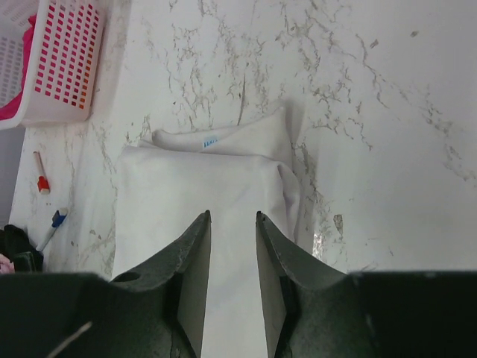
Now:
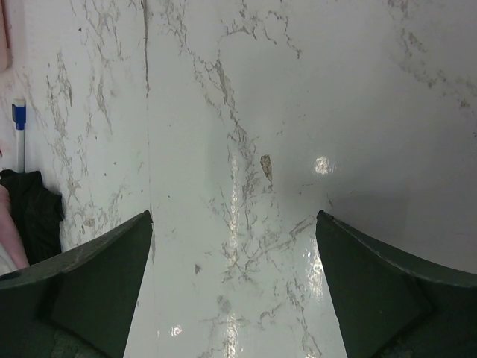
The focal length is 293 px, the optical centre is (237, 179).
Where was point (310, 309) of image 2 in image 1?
hidden
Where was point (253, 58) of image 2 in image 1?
[334, 146]
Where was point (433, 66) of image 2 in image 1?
[466, 168]
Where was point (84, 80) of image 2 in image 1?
[169, 140]
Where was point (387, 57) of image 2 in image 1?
[435, 159]
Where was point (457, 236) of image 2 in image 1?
out of view
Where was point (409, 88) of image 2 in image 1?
[451, 179]
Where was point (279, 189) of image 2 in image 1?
[348, 241]
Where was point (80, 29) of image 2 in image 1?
[174, 103]
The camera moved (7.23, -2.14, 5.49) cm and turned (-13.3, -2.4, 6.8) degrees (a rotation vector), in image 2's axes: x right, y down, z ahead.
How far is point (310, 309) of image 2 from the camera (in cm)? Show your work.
Match in image 1: hidden, so can't triangulate
Depth ~ 16.4 cm
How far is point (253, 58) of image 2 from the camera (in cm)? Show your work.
Match in image 1: (334, 146)
Lens distortion: small
With the camera's turn undone = (334, 146) rotated by (13.3, 2.4, -6.8) degrees = (345, 60)
Disparity in x = 345 - 253 = 92 px
Pixels from centre = 345 - 237 = 108 px
Depth = (focal length * move right - pixels from centre * move ahead) / disparity = (293 * 7.23 - 108 * 5.49) / 92 = (2118.39 - 592.92) / 92 = 1525.47 / 92 = 16.6 cm
